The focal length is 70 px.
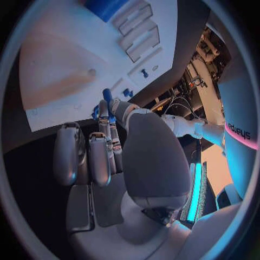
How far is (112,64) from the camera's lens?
127 millimetres

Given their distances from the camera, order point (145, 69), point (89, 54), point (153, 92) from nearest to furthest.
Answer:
point (89, 54) → point (145, 69) → point (153, 92)

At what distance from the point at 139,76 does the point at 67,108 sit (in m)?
0.230

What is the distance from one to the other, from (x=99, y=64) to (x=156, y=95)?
55.4 cm

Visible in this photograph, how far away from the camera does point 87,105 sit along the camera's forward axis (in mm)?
207

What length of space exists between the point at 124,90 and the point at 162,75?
0.652 ft

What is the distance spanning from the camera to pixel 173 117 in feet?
1.188

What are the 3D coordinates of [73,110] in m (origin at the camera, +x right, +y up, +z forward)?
(-0.167, 0.047, 0.178)

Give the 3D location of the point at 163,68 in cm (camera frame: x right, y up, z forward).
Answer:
(14.1, 19.4, 22.7)

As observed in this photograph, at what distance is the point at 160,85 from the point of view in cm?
39.4

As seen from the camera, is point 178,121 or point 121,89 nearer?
point 121,89

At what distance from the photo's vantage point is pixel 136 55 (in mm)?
112

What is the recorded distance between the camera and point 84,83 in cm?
12.9

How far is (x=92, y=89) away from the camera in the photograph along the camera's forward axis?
0.162m

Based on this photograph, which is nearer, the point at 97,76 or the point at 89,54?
the point at 89,54

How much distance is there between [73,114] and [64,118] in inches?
1.32

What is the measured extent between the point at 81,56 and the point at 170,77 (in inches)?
17.94

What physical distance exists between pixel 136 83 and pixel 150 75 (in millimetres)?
57

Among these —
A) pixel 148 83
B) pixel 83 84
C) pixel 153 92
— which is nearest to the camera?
pixel 83 84

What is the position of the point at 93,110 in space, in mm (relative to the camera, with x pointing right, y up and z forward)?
(-132, 60, 254)

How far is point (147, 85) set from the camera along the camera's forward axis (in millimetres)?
319

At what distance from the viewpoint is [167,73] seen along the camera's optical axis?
286 mm

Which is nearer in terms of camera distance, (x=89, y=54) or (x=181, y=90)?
(x=89, y=54)
